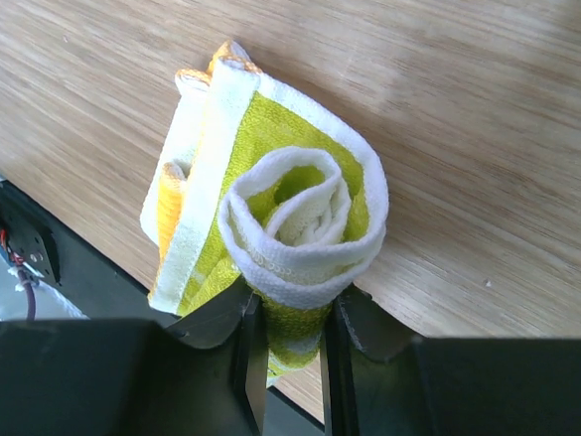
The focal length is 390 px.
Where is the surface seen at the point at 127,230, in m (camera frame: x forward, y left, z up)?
(0.255, 0.106, -0.008)

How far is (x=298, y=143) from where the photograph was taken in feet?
0.417

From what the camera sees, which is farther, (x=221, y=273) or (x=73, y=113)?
(x=73, y=113)

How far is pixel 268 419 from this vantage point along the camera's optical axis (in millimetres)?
86

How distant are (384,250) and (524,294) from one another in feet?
0.154

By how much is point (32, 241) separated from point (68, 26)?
227 mm

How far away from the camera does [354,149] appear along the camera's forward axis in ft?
0.394

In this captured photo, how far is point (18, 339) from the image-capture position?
0.114 feet

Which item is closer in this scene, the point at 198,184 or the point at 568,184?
the point at 568,184

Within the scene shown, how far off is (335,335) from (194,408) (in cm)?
3.8

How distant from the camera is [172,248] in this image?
176 mm

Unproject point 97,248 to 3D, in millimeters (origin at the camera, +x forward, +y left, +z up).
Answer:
(297, 145, -23)

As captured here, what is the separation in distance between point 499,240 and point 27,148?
0.312 metres

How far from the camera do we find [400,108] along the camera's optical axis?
4.51 inches

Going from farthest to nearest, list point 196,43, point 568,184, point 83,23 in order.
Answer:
point 83,23, point 196,43, point 568,184

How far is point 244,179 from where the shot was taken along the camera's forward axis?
11.5 cm

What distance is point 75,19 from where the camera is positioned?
184mm

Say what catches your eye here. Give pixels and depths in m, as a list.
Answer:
- pale yellow towel (281,208): 0.111 m
